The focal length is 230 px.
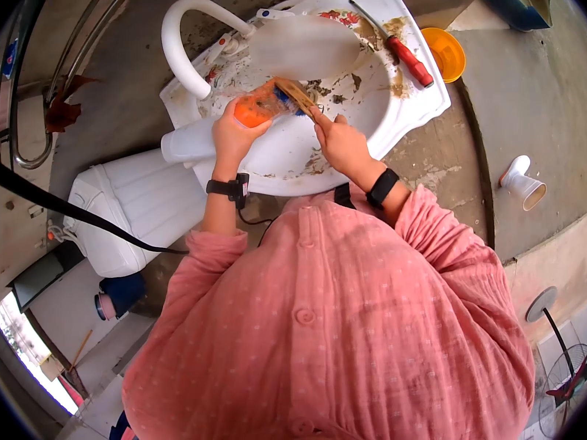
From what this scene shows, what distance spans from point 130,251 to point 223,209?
1.898 ft

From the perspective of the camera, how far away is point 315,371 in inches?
5.30

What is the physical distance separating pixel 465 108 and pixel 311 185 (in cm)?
104.7

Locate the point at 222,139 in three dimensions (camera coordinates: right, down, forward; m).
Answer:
(-0.120, -0.133, 0.347)

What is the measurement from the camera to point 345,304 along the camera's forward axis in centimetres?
17.7

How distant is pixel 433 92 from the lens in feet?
1.054

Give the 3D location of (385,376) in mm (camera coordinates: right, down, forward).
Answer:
(63, 111, 120)

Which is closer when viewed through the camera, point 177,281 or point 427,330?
point 427,330

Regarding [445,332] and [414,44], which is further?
[414,44]

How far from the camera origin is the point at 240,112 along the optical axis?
343 mm

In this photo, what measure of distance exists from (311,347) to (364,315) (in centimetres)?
4.9

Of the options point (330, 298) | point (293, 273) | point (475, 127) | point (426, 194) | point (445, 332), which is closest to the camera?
point (445, 332)

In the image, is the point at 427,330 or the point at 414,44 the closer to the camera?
the point at 427,330

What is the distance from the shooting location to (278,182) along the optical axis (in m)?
0.495

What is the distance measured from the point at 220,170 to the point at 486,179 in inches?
51.87

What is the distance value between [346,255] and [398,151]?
1059mm

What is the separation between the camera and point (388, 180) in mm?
303

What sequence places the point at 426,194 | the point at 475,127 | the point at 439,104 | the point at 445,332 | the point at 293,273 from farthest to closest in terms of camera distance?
the point at 475,127
the point at 439,104
the point at 426,194
the point at 293,273
the point at 445,332

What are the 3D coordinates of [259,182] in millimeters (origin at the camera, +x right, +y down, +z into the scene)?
(-77, -83, 499)

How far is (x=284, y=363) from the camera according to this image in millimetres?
146

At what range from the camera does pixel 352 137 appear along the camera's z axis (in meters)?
0.331

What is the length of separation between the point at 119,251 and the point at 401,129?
3.213ft

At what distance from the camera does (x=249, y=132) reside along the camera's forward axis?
0.359 meters
